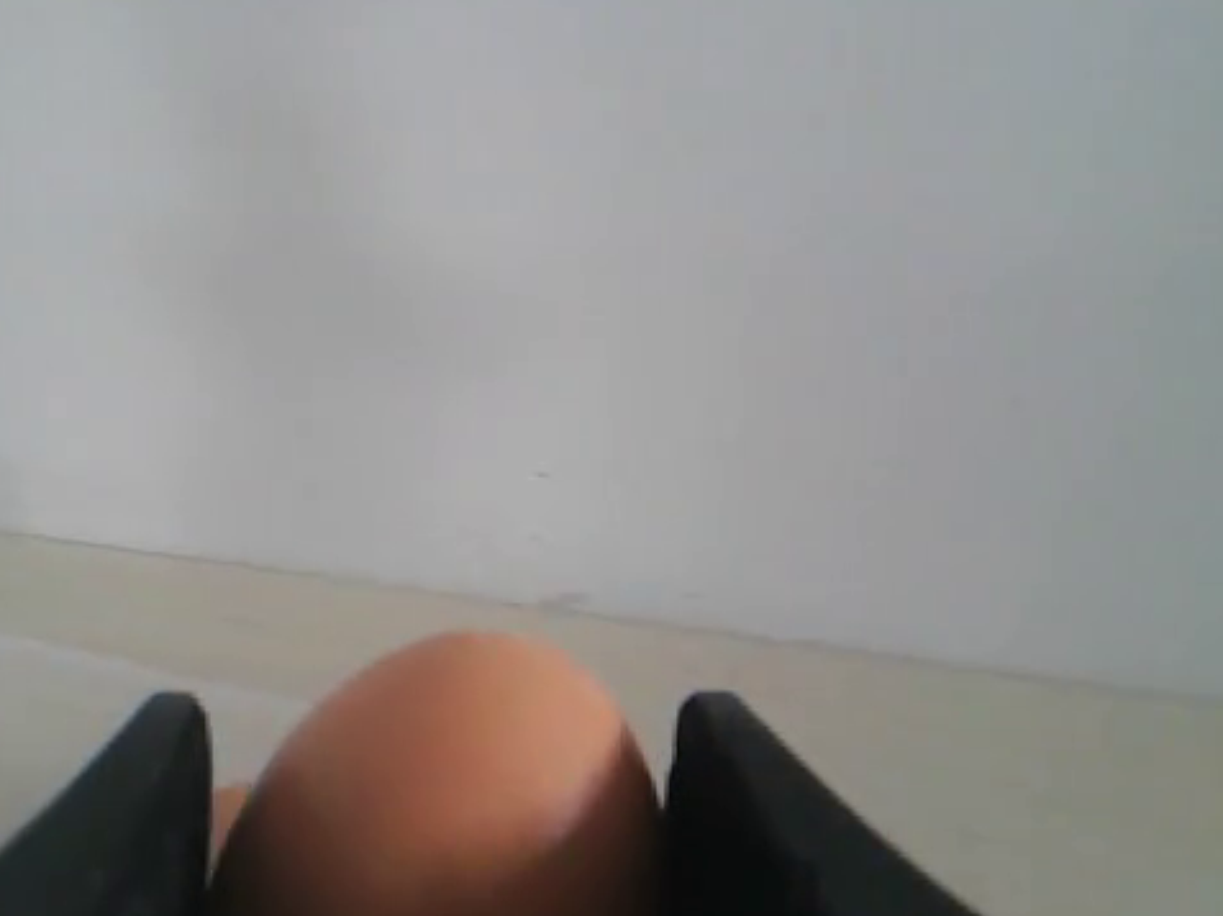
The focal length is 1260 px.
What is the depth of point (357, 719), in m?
0.11
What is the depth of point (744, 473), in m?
0.52
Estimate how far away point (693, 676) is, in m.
0.53
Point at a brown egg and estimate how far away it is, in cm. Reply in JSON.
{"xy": [437, 904], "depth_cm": 9.5}
